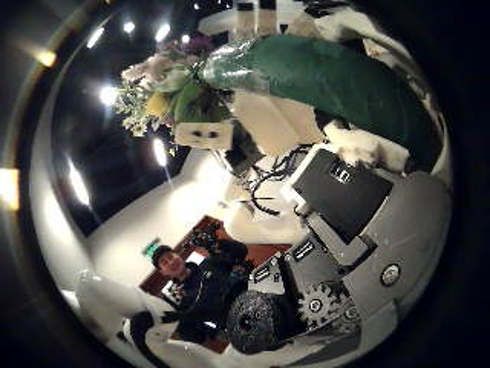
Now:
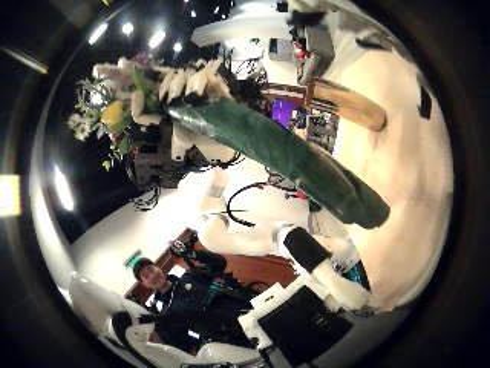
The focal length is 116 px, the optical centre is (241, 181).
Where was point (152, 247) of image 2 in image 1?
[171, 234]
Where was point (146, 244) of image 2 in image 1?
[165, 231]
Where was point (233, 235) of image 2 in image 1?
[258, 223]
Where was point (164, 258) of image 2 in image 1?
[183, 244]
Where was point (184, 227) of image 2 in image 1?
[202, 214]
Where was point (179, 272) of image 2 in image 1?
[198, 259]
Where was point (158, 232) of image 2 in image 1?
[176, 219]
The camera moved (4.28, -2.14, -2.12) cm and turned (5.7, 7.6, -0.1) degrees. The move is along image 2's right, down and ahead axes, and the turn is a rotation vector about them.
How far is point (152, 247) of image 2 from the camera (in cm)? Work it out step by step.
Match in image 1: (171, 234)
Lens distortion: too large to triangulate
Depth by eye: about 126.9 cm
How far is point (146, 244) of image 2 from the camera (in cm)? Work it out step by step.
Match in image 1: (165, 231)
Lens distortion: too large to triangulate
Depth by eye: about 128.0 cm
